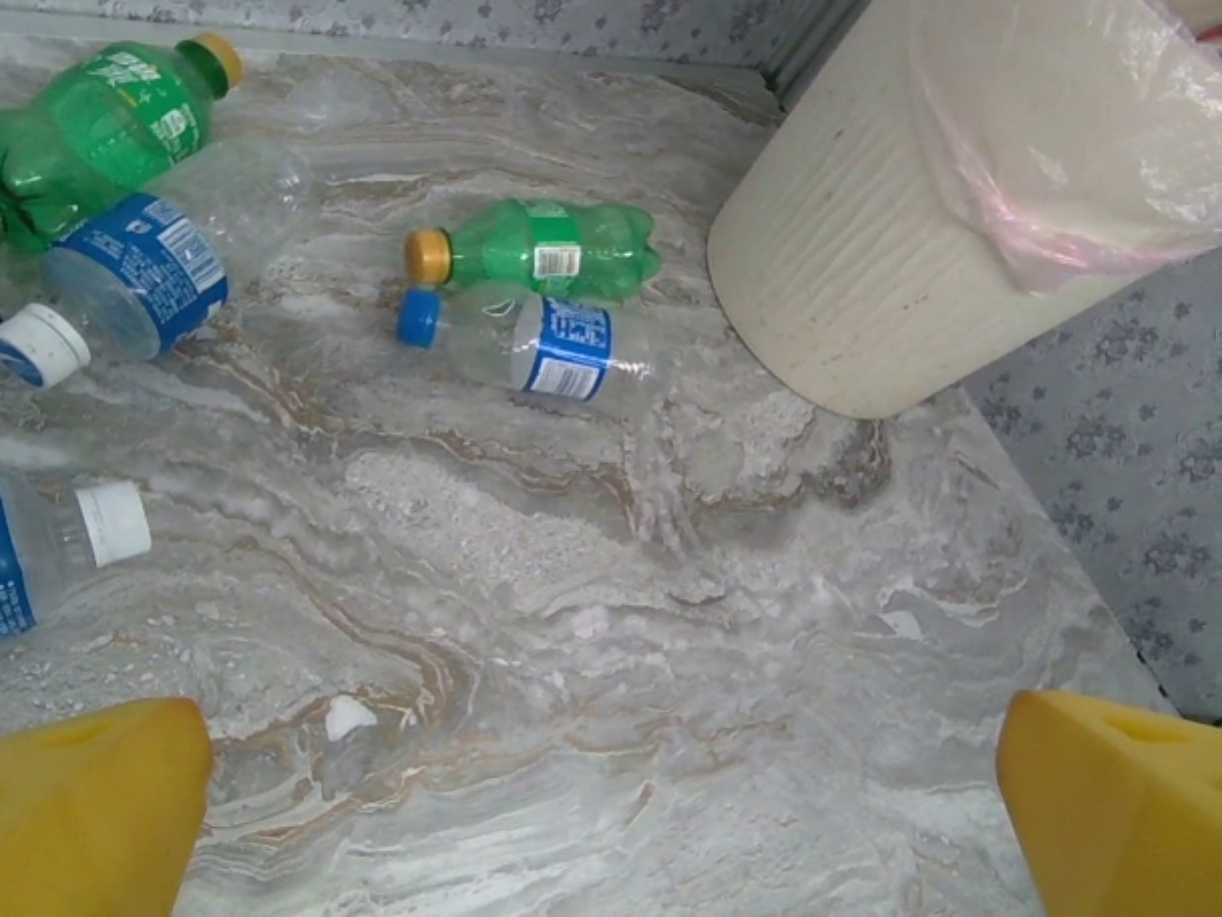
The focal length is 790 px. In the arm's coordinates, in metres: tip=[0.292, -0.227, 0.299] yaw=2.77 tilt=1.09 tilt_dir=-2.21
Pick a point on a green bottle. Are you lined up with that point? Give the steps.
Green bottle: pixel (559, 250)
Spot straight below the gripper: (276, 886)
Offset right in the picture ~ 0.080 m
Offset up in the picture ~ 0.324 m
Picture right, in the arm's axes = (cos(yaw), sin(yaw)) = (cos(2.77), sin(2.77)) = (-0.932, 0.363)
Picture up, in the arm's axes = (-sin(yaw), cos(yaw)) = (-0.363, -0.932)
Move = offset right * picture right + offset up * picture up = 0.080 * (-0.932, 0.363) + 0.324 * (-0.363, -0.932) = (-0.192, -0.273) m
Goal = tip + move = (0.292, -0.227) + (-0.192, -0.273) = (0.100, -0.500) m
Length of the move = sqrt((-0.192)**2 + (-0.273)**2) = 0.334 m
Lined up (within 0.02 m)? 0.334 >= 0.02, so no
